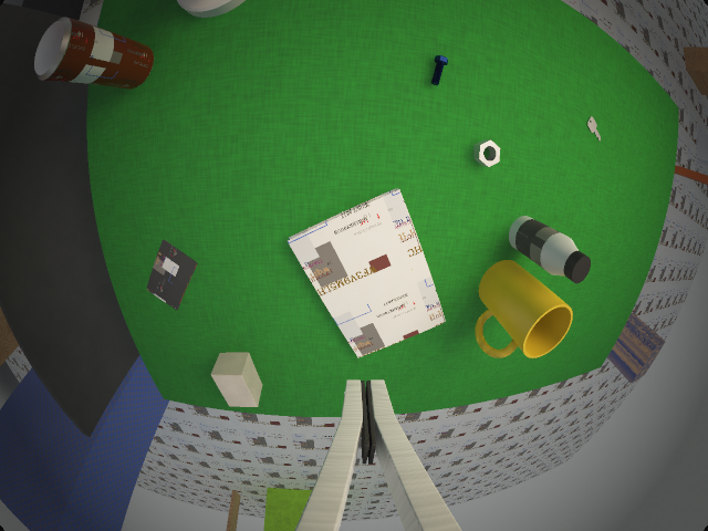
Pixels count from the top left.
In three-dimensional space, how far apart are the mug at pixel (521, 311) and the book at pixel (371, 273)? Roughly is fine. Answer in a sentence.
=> The vector from the mug at pixel (521, 311) to the book at pixel (371, 273) has a length of 17 cm.
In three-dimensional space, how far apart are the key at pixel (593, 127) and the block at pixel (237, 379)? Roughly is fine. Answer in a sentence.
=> The vector from the key at pixel (593, 127) to the block at pixel (237, 379) has a length of 59 cm.
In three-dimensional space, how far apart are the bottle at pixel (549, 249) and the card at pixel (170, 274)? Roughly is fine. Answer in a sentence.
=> The vector from the bottle at pixel (549, 249) to the card at pixel (170, 274) has a length of 43 cm.
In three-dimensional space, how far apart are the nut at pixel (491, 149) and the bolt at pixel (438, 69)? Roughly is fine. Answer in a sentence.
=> The vector from the nut at pixel (491, 149) to the bolt at pixel (438, 69) has a length of 10 cm.
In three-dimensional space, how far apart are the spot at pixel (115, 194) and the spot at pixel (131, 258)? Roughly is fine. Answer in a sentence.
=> The vector from the spot at pixel (115, 194) to the spot at pixel (131, 258) has a length of 9 cm.
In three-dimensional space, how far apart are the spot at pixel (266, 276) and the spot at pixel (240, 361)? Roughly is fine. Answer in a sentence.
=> The vector from the spot at pixel (266, 276) to the spot at pixel (240, 361) has a length of 13 cm.
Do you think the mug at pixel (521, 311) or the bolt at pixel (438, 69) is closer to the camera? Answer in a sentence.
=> Between the mug at pixel (521, 311) and the bolt at pixel (438, 69), the one closer to the camera is the bolt.
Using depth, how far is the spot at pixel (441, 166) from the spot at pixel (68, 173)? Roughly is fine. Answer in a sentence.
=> The actual distance between the spot at pixel (441, 166) and the spot at pixel (68, 173) is close to 57 cm.
